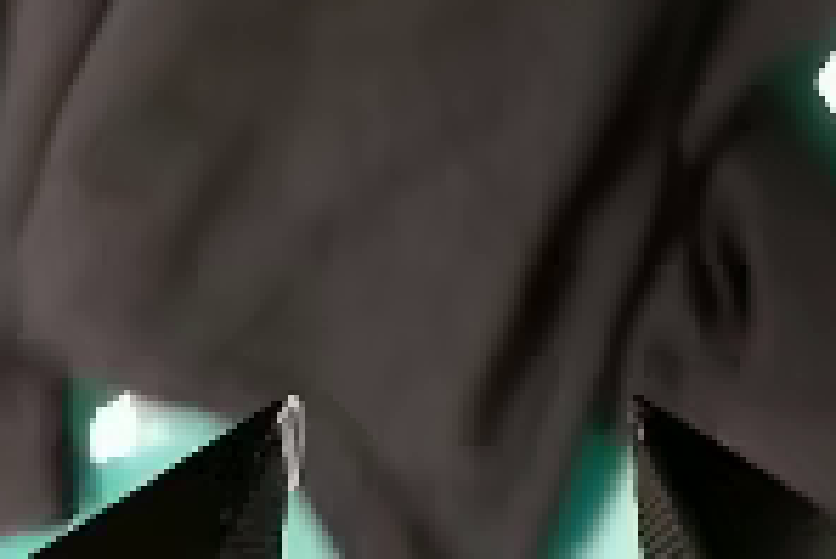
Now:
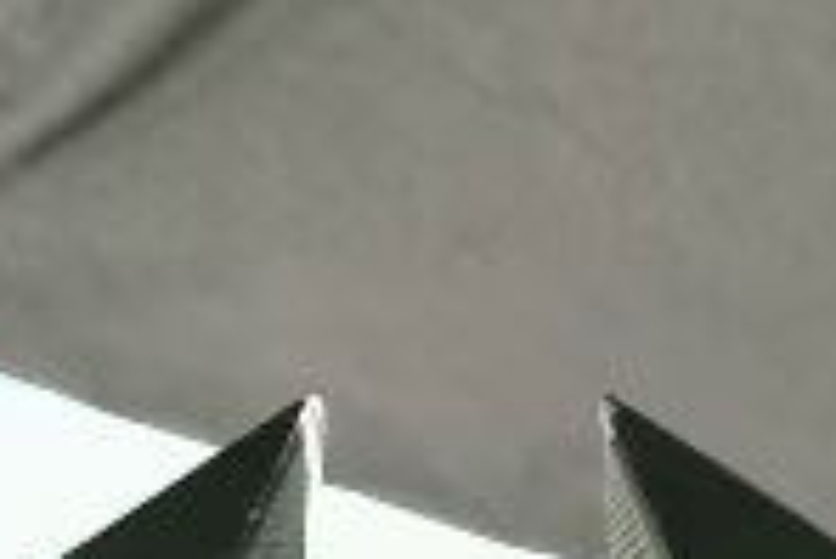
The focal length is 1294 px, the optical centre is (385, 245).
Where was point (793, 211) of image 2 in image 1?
out of view
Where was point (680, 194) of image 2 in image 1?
out of view
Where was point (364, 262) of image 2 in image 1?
out of view
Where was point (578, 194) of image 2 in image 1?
out of view
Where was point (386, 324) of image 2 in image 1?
out of view
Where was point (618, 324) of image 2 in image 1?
out of view
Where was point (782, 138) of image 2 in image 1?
out of view
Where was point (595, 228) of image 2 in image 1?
out of view
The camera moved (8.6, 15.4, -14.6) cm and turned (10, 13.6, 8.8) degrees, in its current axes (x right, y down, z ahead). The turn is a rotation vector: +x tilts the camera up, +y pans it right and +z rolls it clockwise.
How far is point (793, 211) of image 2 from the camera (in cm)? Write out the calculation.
Same point in image 1: out of view, so can't triangulate
Depth ≈ 32.7 cm
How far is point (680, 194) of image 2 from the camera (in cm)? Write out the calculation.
Same point in image 1: out of view, so can't triangulate
Depth ≈ 33.8 cm
